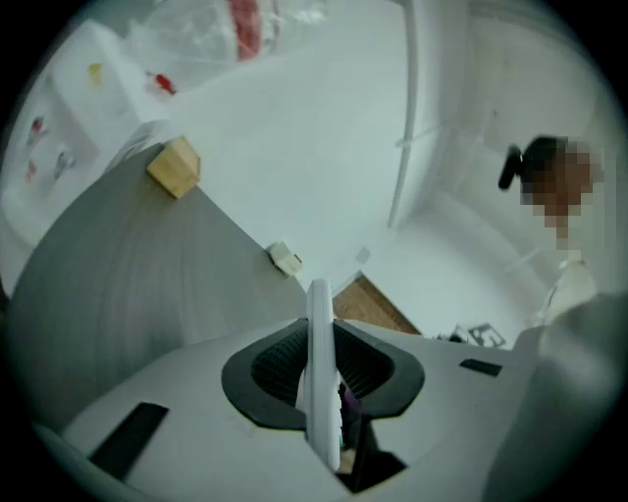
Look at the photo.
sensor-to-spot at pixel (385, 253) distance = 198.0 cm
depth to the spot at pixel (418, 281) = 169.3 cm
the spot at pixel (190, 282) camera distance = 20.0 cm
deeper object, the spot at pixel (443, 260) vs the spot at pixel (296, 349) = The spot at pixel (443, 260)
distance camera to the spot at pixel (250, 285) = 40.7 cm
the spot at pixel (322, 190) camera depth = 85.9 cm
